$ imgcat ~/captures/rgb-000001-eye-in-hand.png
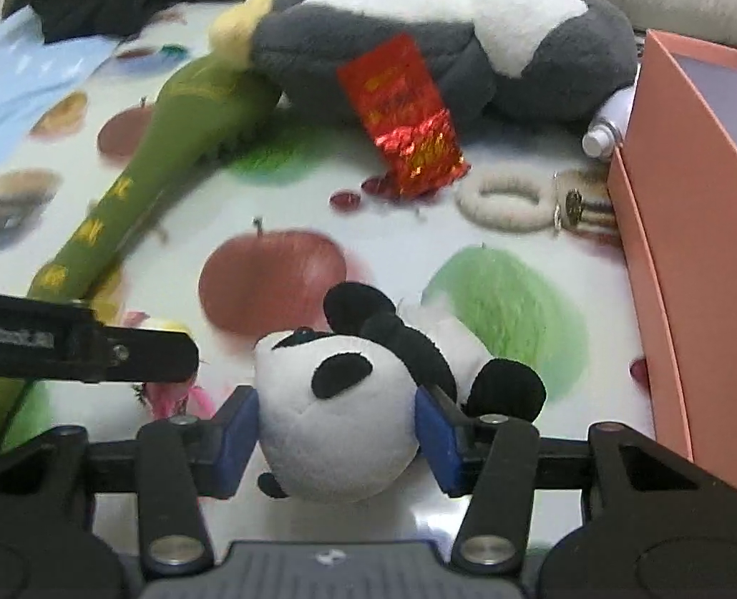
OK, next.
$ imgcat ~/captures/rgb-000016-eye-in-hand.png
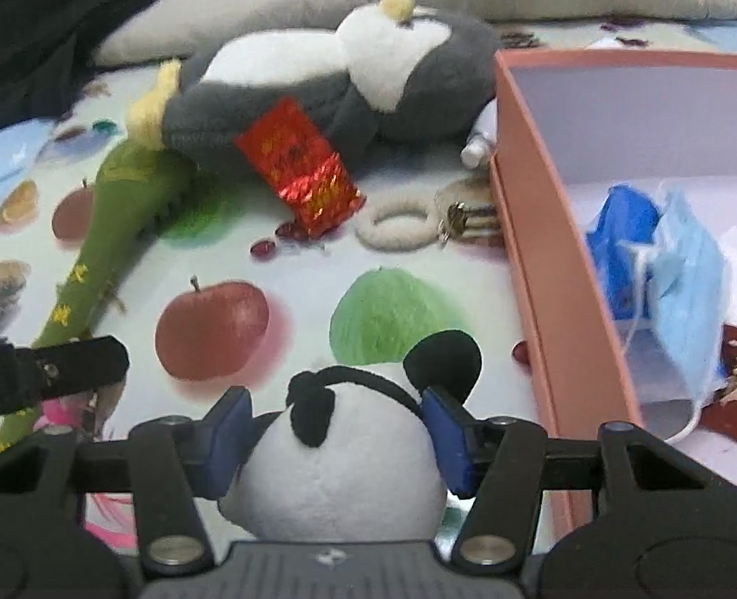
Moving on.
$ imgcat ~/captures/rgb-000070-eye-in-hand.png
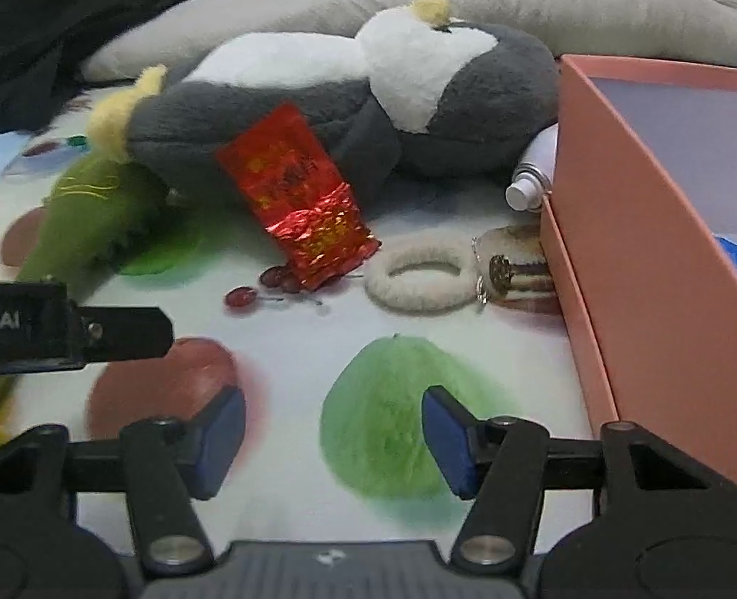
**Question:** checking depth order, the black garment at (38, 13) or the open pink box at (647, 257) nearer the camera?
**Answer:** open pink box

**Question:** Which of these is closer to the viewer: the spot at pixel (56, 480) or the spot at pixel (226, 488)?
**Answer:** spot at pixel (56, 480)

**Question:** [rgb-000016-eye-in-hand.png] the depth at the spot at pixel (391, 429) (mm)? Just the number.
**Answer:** 126

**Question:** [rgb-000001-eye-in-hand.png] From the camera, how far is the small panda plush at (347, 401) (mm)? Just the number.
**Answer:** 130

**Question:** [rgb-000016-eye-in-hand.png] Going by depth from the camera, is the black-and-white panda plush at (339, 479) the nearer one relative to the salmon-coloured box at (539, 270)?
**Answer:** Yes

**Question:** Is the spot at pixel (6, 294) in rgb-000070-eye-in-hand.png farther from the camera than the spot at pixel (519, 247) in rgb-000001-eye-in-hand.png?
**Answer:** No

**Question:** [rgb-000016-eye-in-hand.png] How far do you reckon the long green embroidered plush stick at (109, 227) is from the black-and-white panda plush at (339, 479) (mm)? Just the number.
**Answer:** 345

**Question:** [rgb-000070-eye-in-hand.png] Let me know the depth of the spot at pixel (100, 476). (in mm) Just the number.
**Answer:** 82

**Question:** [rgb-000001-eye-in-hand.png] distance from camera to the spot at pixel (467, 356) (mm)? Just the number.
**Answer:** 164

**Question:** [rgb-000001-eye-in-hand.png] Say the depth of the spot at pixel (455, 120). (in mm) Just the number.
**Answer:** 354

